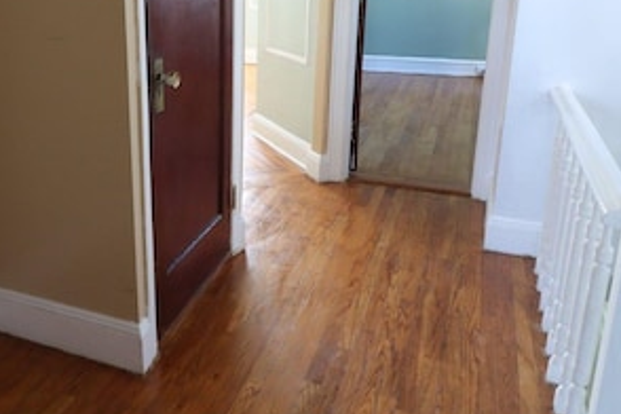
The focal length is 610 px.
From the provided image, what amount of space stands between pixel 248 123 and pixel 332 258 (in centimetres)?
198

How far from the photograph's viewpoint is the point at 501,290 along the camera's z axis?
108 inches

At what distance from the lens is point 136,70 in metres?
1.70

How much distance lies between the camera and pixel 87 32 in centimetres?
164

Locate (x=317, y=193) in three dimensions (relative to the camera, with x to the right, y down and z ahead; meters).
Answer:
(0.02, -0.09, 3.55)

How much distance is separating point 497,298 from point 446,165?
1.60 m

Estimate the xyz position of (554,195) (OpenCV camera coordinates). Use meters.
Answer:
(0.90, -0.07, 2.56)

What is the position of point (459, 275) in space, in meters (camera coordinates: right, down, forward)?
(0.60, 0.27, 2.81)

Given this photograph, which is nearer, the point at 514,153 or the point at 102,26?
the point at 102,26

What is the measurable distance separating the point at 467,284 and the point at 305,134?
4.71ft

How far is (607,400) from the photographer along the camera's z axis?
1.71m

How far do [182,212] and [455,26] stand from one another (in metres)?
5.10

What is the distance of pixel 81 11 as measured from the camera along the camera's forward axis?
1.62 m

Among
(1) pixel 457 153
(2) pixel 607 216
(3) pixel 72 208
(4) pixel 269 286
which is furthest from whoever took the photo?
(1) pixel 457 153

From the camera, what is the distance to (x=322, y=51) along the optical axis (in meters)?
3.45

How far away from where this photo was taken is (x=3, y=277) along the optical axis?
2054mm

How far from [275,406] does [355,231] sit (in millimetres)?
1290

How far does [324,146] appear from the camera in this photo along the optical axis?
11.9ft

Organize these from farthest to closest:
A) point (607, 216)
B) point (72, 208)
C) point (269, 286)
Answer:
point (269, 286) > point (72, 208) > point (607, 216)

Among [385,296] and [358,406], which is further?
[385,296]

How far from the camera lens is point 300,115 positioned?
3.79 m

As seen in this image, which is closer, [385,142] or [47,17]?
[47,17]

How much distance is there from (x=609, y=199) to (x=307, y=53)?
7.45ft
